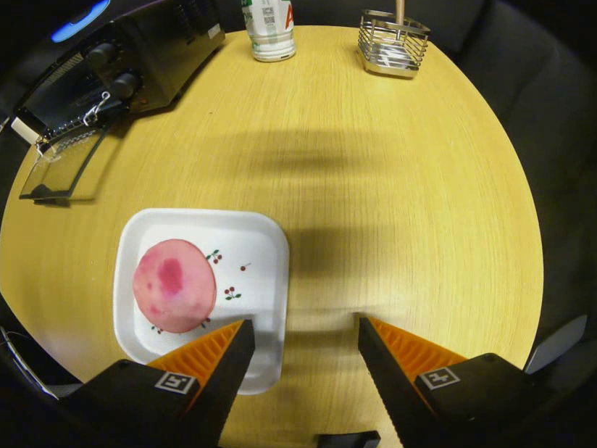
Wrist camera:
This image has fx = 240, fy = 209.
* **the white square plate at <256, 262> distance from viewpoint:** 18.1cm.
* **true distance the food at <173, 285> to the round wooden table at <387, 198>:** 20.0cm.
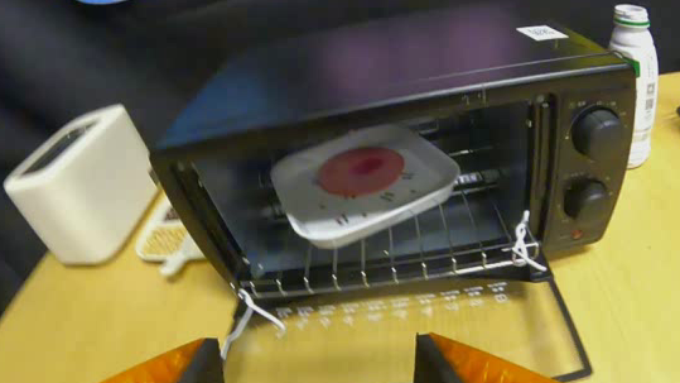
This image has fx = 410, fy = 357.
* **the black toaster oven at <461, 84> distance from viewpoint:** 22.6cm.
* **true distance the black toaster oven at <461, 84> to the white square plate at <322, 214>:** 16.1cm.
